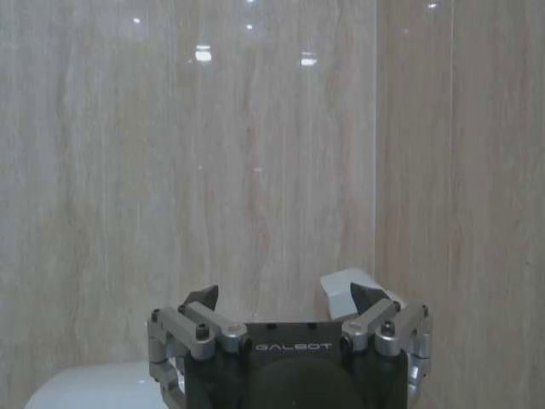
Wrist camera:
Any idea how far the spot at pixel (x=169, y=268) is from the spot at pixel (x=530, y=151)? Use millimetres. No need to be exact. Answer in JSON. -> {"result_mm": 625}
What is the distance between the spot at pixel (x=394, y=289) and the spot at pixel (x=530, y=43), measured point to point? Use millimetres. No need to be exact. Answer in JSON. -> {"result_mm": 376}
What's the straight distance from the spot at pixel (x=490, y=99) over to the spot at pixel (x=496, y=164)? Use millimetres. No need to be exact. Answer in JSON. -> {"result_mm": 66}
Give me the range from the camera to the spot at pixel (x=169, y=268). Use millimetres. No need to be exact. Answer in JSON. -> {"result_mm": 619}
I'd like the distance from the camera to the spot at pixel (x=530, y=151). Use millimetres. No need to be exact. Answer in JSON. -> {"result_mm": 304}
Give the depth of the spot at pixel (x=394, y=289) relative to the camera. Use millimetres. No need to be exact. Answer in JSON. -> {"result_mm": 573}
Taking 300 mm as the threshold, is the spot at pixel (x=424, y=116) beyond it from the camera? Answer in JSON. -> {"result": true}
